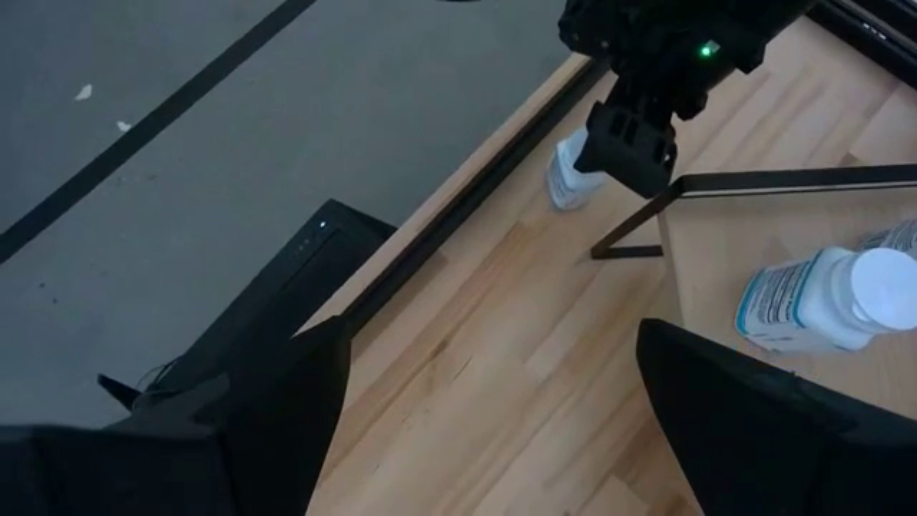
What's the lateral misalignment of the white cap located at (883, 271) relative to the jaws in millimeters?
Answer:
right by 185 mm
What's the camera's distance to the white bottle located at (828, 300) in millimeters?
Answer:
216 mm
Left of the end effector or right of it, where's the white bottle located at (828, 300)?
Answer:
right
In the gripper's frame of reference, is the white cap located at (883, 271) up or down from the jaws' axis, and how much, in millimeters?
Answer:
down by 21 mm
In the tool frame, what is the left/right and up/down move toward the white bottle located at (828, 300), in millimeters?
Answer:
right by 163 mm, down by 35 mm
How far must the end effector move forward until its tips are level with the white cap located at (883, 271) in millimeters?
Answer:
103 mm
